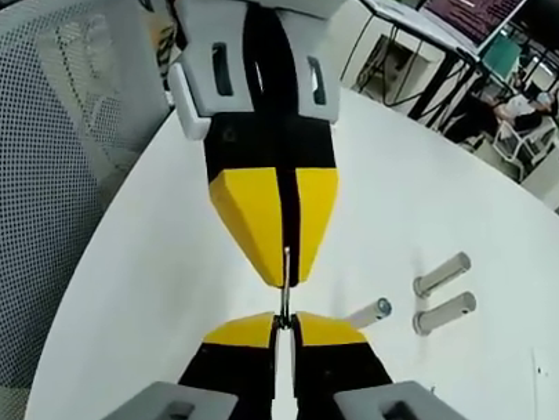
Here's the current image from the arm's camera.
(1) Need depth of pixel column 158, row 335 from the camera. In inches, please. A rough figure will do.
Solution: Approximately 7 inches.
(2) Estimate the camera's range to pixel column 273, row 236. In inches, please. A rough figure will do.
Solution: I'd say 4 inches.
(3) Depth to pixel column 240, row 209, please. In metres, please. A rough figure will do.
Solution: 0.10 metres, roughly.
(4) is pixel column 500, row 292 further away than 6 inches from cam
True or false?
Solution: True
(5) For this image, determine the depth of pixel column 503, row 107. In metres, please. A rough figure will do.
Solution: That's 1.72 metres.
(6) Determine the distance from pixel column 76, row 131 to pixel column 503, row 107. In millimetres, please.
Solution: I get 2586 millimetres.
